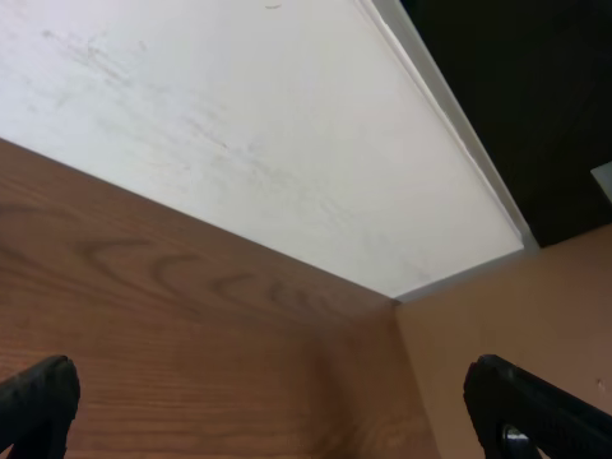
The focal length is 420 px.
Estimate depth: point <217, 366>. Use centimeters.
52.4 cm.
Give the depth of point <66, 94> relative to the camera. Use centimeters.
38.2 cm.
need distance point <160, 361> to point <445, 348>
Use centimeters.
80.2 cm.
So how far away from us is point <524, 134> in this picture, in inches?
36.0 in.
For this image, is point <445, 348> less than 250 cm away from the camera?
Yes.
